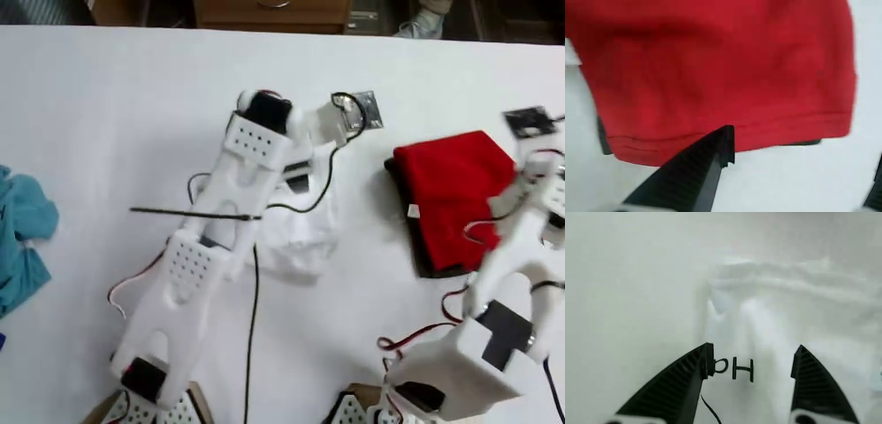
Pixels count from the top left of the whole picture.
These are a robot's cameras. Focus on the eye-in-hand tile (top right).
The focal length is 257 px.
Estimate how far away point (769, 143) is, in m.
0.15
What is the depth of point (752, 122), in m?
0.15
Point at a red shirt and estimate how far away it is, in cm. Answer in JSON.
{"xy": [713, 46], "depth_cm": 14.2}
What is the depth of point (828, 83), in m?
0.15
